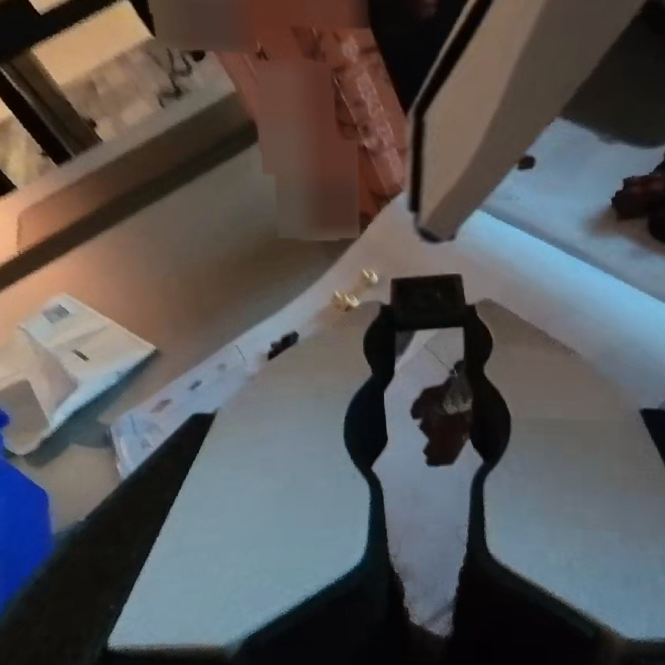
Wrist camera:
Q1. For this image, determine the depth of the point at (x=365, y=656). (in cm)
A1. I'd say 16.6 cm.

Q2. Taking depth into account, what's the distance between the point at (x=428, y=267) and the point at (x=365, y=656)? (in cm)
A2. It's about 15.5 cm.

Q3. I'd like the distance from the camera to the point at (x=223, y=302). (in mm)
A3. Its depth is about 330 mm.

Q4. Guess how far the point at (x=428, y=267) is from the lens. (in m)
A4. 0.264 m or so.

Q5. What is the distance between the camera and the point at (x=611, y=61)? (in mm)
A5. Roughly 119 mm from the viewpoint.

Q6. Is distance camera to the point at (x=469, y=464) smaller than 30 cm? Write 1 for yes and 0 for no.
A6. 1

